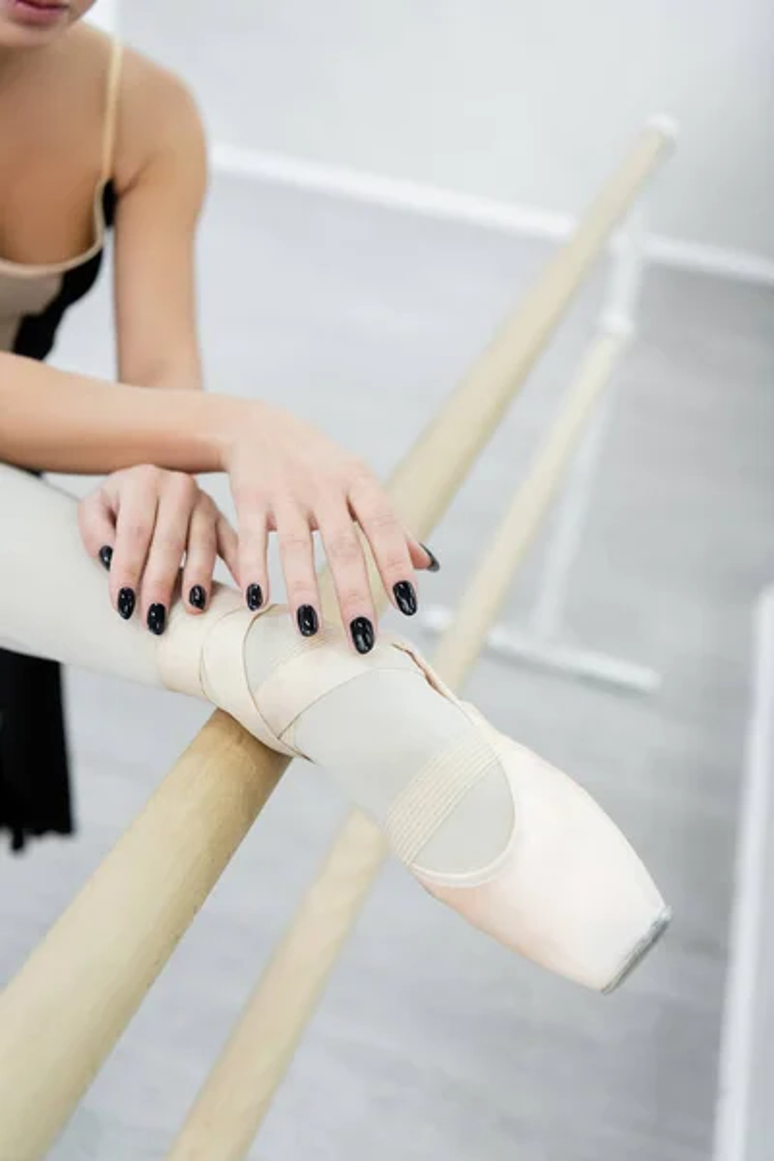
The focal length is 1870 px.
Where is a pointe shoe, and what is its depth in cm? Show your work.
Position in the image: (550, 834)
Edges: (182, 614), (651, 947)
Size in the image = sqrt((651 - 182)^2 + (947 - 614)^2) = 575 px
True size: about 26.9 cm
Distance = focal length * true size / size in the image = 1870 * 26.9 / 575 = 87.5 cm
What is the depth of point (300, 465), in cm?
100.8
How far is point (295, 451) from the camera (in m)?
1.02
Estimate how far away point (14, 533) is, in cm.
96.9
